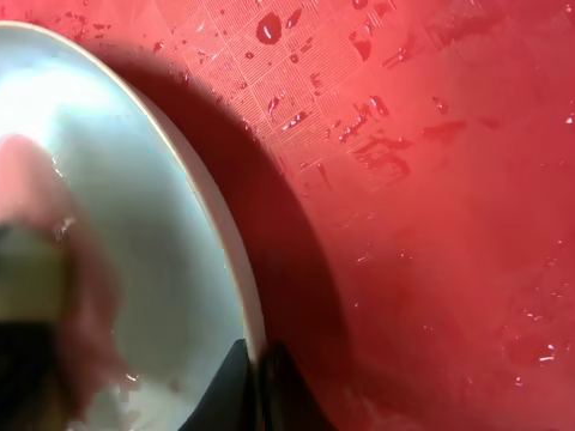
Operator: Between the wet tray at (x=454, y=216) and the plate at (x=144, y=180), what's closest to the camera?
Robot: the wet tray
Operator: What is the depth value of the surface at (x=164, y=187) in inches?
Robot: 4.2 inches
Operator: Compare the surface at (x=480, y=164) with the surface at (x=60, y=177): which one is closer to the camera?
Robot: the surface at (x=480, y=164)
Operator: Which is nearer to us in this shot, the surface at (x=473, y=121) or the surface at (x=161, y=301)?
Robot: the surface at (x=473, y=121)
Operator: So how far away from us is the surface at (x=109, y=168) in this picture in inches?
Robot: 4.5 inches
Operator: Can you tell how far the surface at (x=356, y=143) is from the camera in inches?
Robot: 3.4 inches
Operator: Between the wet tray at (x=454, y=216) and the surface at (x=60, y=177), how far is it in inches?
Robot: 4.8 inches
